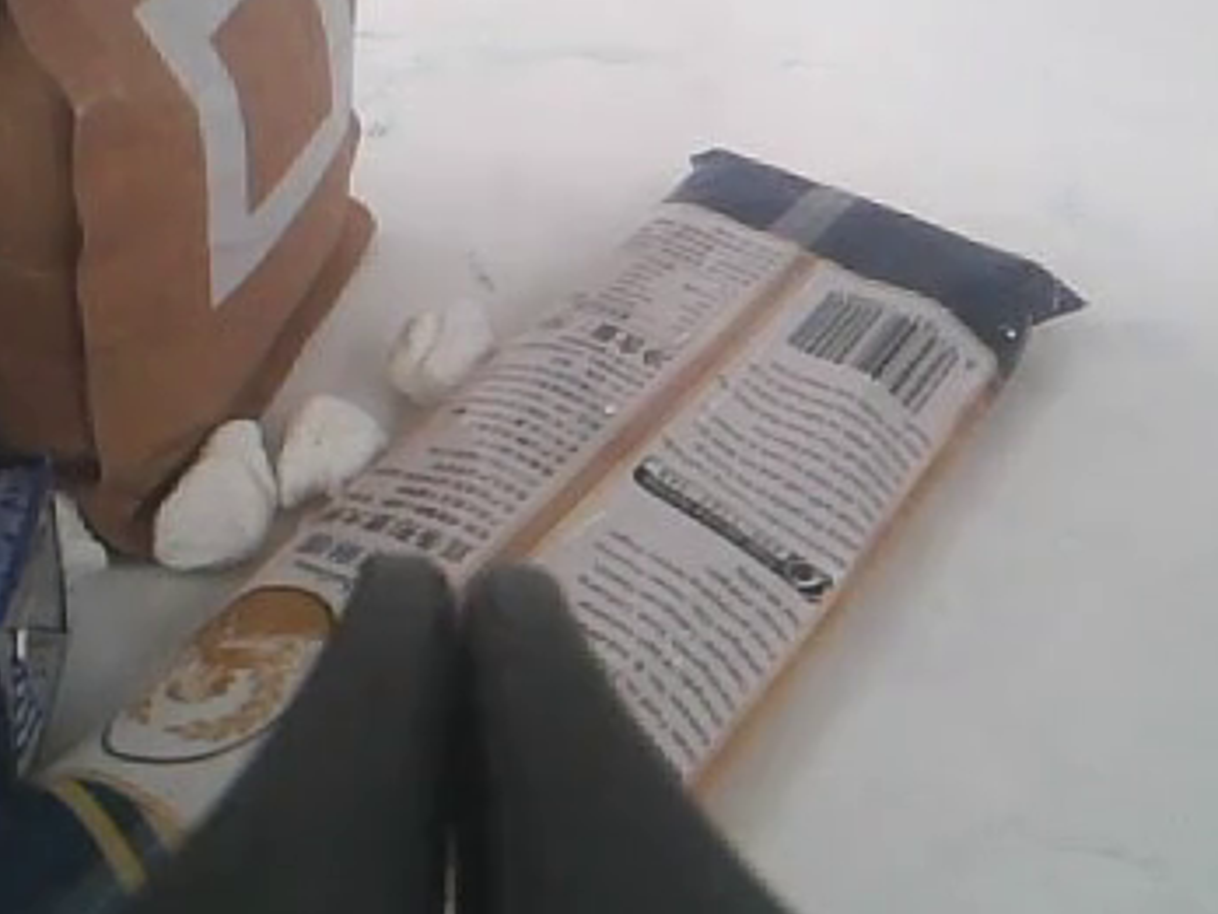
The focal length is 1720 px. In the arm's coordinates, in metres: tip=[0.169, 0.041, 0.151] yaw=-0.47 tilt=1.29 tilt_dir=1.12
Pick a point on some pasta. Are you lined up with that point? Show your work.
Pasta: at (694, 428)
Spot straight below the gripper: below the image
Gap right in the image ≈ 0.044 m
Gap up in the image ≈ 0.180 m
Image right, in the arm's axes = (cos(yaw), sin(yaw)) = (cos(-0.47), sin(-0.47)) = (0.892, -0.453)
Image up, in the arm's axes = (-sin(yaw), cos(yaw)) = (0.453, 0.892)
Move = gap right × image right + gap up × image up = 0.044 × (0.892, -0.453) + 0.180 × (0.453, 0.892) = (0.121, 0.141) m
Goal = tip + move = (0.169, 0.041) + (0.121, 0.141) = (0.290, 0.182) m
Length of the move = √(0.121² + 0.141²) = 0.186 m
Lined up (within 0.02 m)? 0.186 ≥ 0.02, so no
